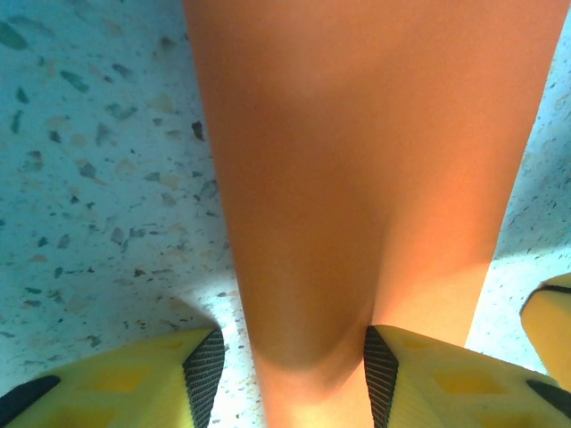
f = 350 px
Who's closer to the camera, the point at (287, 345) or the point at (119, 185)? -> point at (119, 185)
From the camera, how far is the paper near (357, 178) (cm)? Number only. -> 7.7
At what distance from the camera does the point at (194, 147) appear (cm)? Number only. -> 6.5
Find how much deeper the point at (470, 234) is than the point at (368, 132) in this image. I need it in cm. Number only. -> 3.6
